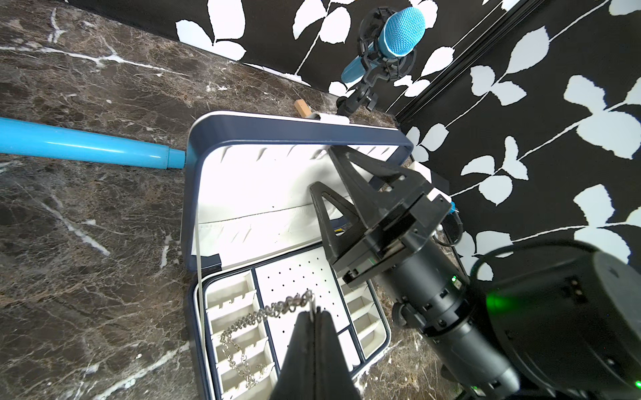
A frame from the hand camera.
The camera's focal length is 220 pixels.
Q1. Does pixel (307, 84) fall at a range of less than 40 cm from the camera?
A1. No.

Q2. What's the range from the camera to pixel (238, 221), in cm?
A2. About 21.9 cm.

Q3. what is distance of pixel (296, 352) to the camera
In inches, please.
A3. About 2.7 in.

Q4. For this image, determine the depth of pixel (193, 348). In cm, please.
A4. About 25.3 cm.

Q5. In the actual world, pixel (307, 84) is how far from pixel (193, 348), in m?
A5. About 0.604 m.

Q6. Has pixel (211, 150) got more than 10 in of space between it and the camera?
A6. No.

